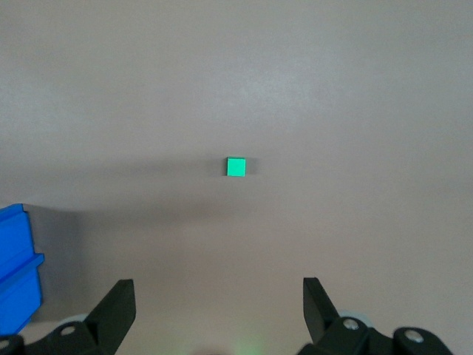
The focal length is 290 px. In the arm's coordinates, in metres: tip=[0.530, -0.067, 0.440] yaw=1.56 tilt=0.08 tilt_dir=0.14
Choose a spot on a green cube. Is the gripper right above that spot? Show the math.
Green cube: pixel (235, 167)
Where the gripper would land: (228, 168)
Offset right in the image: about 0.014 m
Offset up in the image: about 0.003 m
Image right, in the arm's axes = (cos(yaw), sin(yaw)) = (cos(1.56), sin(1.56)) = (0.011, 1.000)
Image up, in the arm's axes = (-sin(yaw), cos(yaw)) = (-1.000, 0.011)
Move = offset right * image right + offset up * image up = 0.014 * (0.011, 1.000) + 0.003 * (-1.000, 0.011) = (-0.003, 0.014) m
Target = tip + move = (0.530, -0.067) + (-0.003, 0.014) = (0.527, -0.053) m
Length of the move = sqrt((-0.003)^2 + 0.014^2) = 0.014 m
Lined up (within 0.02 m)? 0.014 < 0.02, so yes
